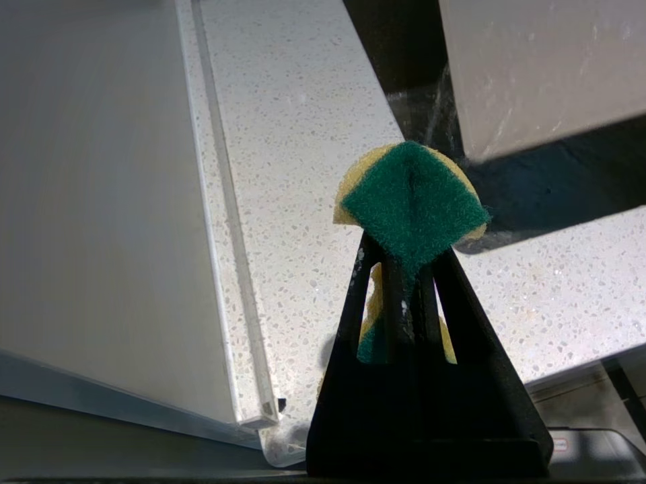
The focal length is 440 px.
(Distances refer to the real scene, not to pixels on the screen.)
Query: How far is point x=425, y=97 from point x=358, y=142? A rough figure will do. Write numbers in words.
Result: thirty-seven centimetres
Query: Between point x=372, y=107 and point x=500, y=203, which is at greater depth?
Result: point x=500, y=203
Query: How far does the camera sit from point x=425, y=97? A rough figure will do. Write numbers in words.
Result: seventy-one centimetres
